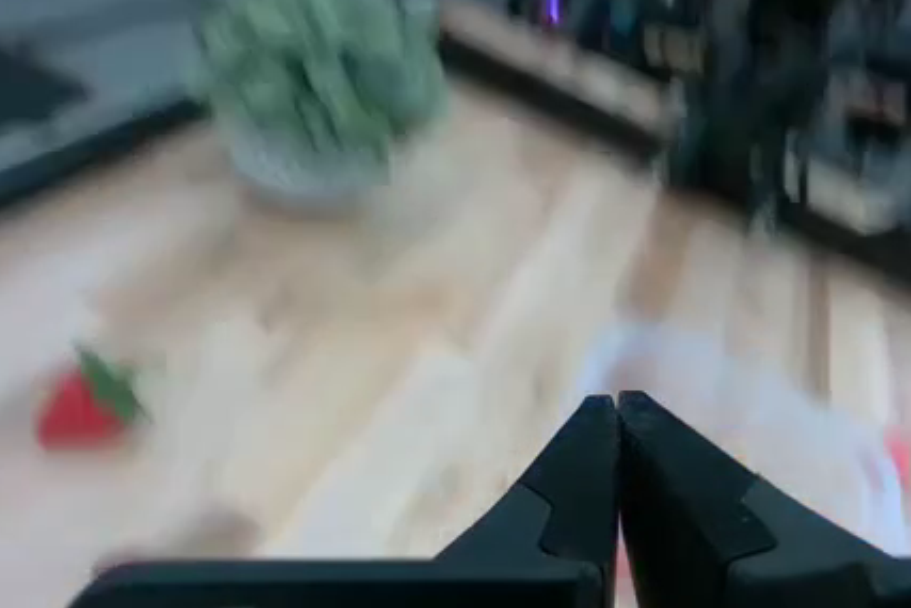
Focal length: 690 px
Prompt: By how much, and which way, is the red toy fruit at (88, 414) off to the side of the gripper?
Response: 7.9 inches to the left

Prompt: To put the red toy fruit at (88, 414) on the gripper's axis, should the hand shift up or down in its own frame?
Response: down

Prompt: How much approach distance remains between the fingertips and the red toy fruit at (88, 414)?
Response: 6.0 inches

